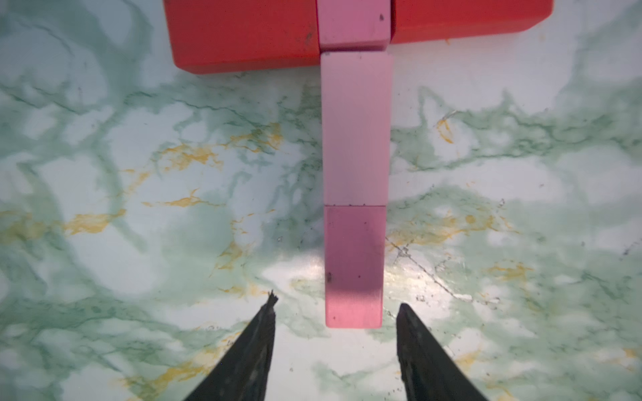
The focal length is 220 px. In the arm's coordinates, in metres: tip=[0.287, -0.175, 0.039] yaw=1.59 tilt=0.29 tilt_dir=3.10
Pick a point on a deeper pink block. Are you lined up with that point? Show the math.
Deeper pink block: at (353, 264)
Going straight down, the gripper lands at: (331, 295)
Error right in the picture ≈ 0.011 m
Error up in the picture ≈ 0.015 m
Picture right, in the arm's axes = (cos(yaw), sin(yaw)) = (cos(1.59), sin(1.59)) = (-0.019, 1.000)
Picture up, in the arm's axes = (-sin(yaw), cos(yaw)) = (-1.000, -0.019)
Move = error right · picture right + error up · picture up = 0.011 · (-0.019, 1.000) + 0.015 · (-1.000, -0.019) = (-0.015, 0.011) m
New position = tip + move = (0.287, -0.175) + (-0.015, 0.011) = (0.272, -0.164) m
Length of the move = √((-0.015)² + 0.011²) = 0.019 m
Lined up (within 0.02 m)? 0.019 < 0.02, so yes
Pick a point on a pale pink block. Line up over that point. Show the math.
Pale pink block: at (353, 129)
Going straight down, the gripper lands at: (331, 295)
Error right in the picture ≈ 0.010 m
Error up in the picture ≈ 0.073 m
Picture right, in the arm's axes = (cos(yaw), sin(yaw)) = (cos(1.59), sin(1.59)) = (-0.019, 1.000)
Picture up, in the arm's axes = (-sin(yaw), cos(yaw)) = (-1.000, -0.019)
Move = error right · picture right + error up · picture up = 0.010 · (-0.019, 1.000) + 0.073 · (-1.000, -0.019) = (-0.073, 0.009) m
New position = tip + move = (0.287, -0.175) + (-0.073, 0.009) = (0.214, -0.166) m
Length of the move = √((-0.073)² + 0.009²) = 0.074 m
Lined up to begin with (within 0.02 m)? 0.074 ≥ 0.02, so no
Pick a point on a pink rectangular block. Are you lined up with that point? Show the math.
Pink rectangular block: at (352, 23)
Going straight down, the gripper lands at: (331, 295)
Error right in the picture ≈ 0.009 m
Error up in the picture ≈ 0.111 m
Picture right, in the arm's axes = (cos(yaw), sin(yaw)) = (cos(1.59), sin(1.59)) = (-0.019, 1.000)
Picture up, in the arm's axes = (-sin(yaw), cos(yaw)) = (-1.000, -0.019)
Move = error right · picture right + error up · picture up = 0.009 · (-0.019, 1.000) + 0.111 · (-1.000, -0.019) = (-0.111, 0.007) m
New position = tip + move = (0.287, -0.175) + (-0.111, 0.007) = (0.176, -0.168) m
Length of the move = √((-0.111)² + 0.007²) = 0.111 m
Lined up (within 0.02 m)? 0.111 ≥ 0.02, so no
